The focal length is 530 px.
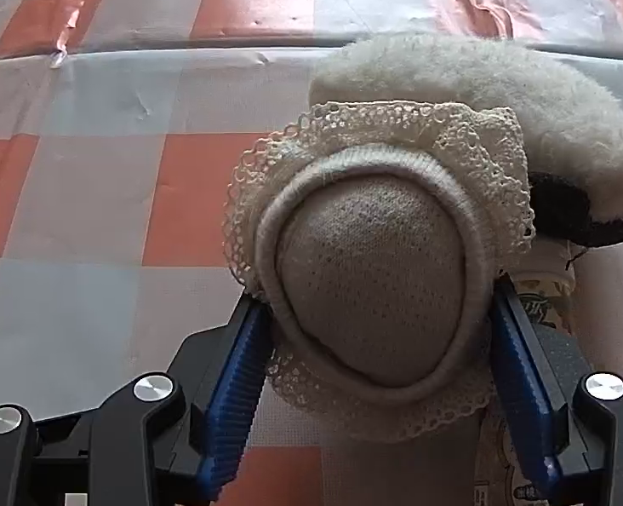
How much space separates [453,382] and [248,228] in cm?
5.5

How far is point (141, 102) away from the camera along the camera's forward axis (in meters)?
0.20

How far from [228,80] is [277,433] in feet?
0.45

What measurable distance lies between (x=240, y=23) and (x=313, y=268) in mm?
166

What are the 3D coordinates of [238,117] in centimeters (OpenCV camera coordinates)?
(-2.8, -5.1, 19.5)

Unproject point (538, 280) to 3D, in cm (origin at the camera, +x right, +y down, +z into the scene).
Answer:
(5.8, 0.9, 12.7)

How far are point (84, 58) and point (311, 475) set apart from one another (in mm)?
197

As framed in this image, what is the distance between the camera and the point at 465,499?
0.424 feet

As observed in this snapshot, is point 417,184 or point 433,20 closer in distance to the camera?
point 417,184

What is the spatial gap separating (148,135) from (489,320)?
0.476 ft

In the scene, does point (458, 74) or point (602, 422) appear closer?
point (602, 422)

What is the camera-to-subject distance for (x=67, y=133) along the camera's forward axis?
0.19 metres

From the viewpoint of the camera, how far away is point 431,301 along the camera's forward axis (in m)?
0.10

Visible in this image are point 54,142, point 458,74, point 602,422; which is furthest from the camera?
point 54,142

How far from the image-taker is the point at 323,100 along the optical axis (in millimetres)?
133

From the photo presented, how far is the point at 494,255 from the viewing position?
0.10 metres

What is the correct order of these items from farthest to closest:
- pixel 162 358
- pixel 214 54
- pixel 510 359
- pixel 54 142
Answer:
pixel 214 54
pixel 54 142
pixel 162 358
pixel 510 359

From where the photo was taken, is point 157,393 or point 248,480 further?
point 248,480

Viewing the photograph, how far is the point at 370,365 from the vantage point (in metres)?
0.11

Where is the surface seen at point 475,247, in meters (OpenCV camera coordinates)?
(0.031, -0.001, 0.097)

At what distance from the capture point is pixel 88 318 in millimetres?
157

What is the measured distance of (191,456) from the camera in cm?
7.5

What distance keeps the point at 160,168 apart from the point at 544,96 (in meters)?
0.13
